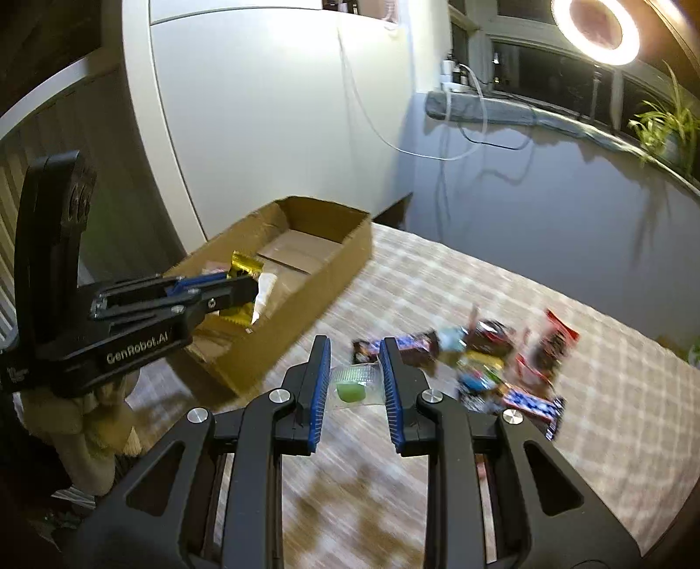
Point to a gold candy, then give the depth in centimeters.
[245, 265], 18.6 centimetres

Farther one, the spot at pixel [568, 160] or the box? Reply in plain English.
Looks like the spot at pixel [568, 160].

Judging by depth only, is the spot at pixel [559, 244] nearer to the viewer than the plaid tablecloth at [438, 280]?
No.

